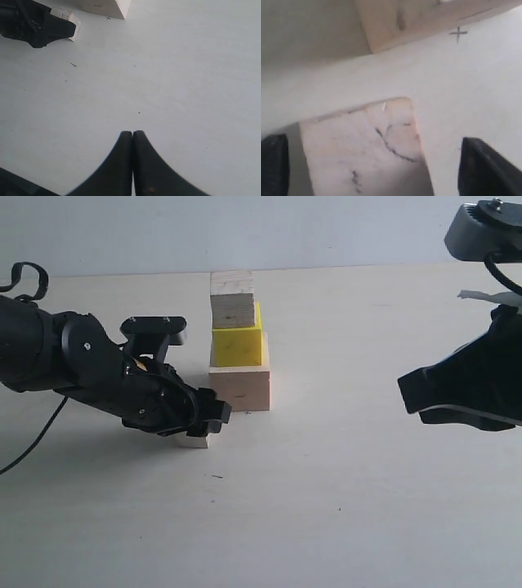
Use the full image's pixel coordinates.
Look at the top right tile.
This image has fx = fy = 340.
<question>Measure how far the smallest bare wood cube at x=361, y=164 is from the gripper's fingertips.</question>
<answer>0.9 centimeters</answer>
